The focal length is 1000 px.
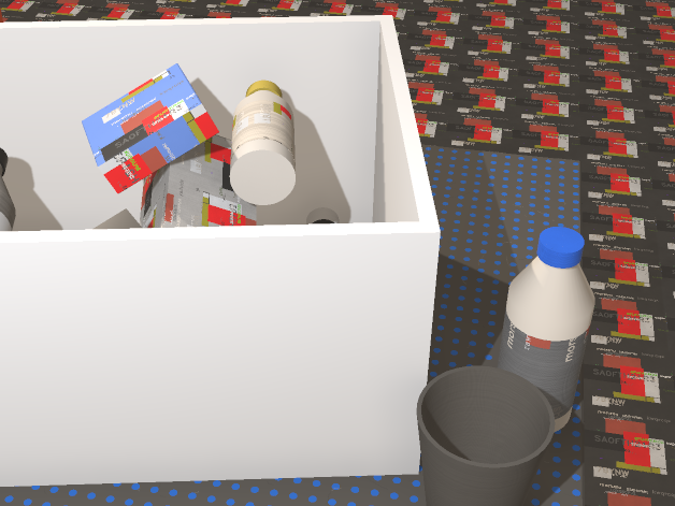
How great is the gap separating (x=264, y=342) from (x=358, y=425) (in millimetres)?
102

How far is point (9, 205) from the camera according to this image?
767mm

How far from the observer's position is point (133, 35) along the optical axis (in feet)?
2.687

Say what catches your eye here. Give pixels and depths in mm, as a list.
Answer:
- bottle (262, 146): 718 mm
- cup (480, 433): 703 mm
- box (147, 128): 724 mm

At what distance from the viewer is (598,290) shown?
7.006 ft

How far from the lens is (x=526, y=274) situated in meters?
0.705

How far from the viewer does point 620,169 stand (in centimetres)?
250.4

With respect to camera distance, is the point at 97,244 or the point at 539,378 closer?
the point at 97,244

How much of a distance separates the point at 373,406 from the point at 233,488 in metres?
0.123

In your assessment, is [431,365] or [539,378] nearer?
[539,378]

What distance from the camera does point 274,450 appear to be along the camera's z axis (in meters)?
0.709

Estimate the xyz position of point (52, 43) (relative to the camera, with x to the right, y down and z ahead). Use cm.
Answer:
(-23.4, -17.2, 81.9)

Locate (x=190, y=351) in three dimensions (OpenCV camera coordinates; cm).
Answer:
(-9.5, 6.4, 64.6)

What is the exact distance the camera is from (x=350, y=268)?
2.001 ft

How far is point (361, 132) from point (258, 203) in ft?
0.590

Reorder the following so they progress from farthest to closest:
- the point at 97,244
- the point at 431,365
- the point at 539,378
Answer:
the point at 431,365 > the point at 539,378 > the point at 97,244

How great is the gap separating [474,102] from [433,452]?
87.46 inches

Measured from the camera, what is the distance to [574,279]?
0.690m
